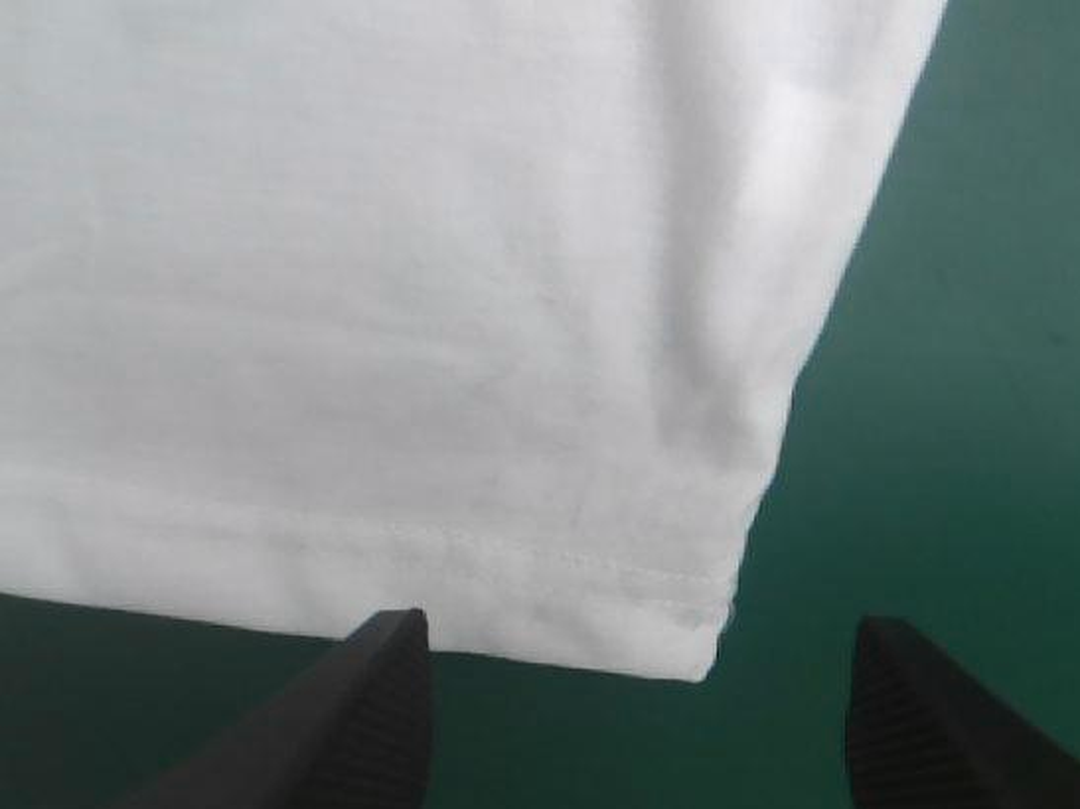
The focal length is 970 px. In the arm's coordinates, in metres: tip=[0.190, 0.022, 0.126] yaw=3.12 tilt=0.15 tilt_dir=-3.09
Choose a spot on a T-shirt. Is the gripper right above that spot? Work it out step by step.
T-shirt: pixel (397, 296)
Spot straight below the gripper: (597, 514)
Error right in the image ≈ -0.032 m
Error up in the image ≈ 0.038 m
Image right, in the arm's axes = (cos(yaw), sin(yaw)) = (cos(3.12), sin(3.12)) = (-1.000, 0.022)
Image up, in the arm's axes = (-sin(yaw), cos(yaw)) = (-0.022, -1.000)
Move = error right × image right + error up × image up = -0.032 × (-1.000, 0.022) + 0.038 × (-0.022, -1.000) = (0.031, -0.039) m
Goal = tip + move = (0.190, 0.022) + (0.031, -0.039) = (0.221, -0.017) m
Length of the move = √(0.031² + (-0.039)²) = 0.050 m
Lined up (within 0.02 m)? 0.050 ≥ 0.02, so no
